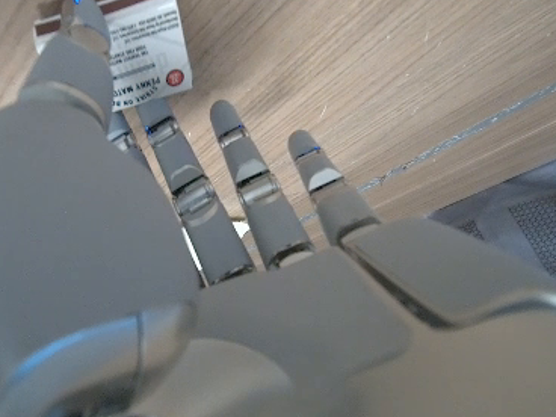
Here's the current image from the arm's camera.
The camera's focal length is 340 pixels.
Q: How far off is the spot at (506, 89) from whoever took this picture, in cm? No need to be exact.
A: The spot at (506, 89) sits about 32 cm away.
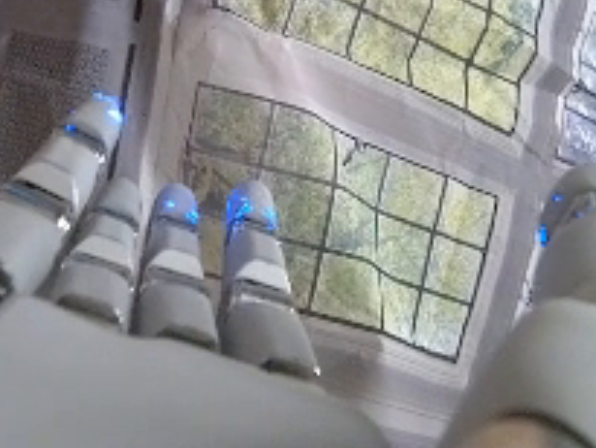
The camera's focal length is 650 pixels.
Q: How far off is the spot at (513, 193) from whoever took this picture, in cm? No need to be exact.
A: The spot at (513, 193) sits about 70 cm away.
